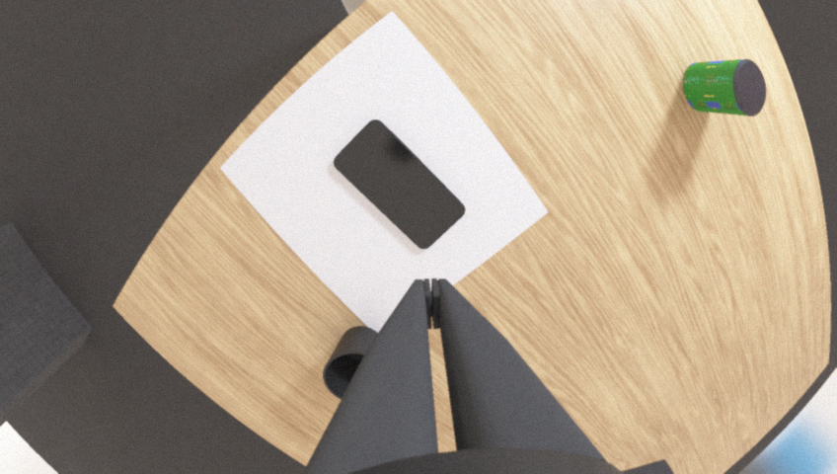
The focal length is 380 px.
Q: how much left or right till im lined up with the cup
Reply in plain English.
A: The left-right offset of the cup with respect to the end effector is 9.6 centimeters left.
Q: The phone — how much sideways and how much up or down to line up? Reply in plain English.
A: To face the phone head-on, the hand should translate 2.1 centimeters left and 0.0 centimeters up.
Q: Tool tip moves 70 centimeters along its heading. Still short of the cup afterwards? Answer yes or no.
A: No.
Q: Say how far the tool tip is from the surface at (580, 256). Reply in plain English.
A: The Euclidean distance from the gripper fingertips to the surface at (580, 256) is 39.9 centimeters.
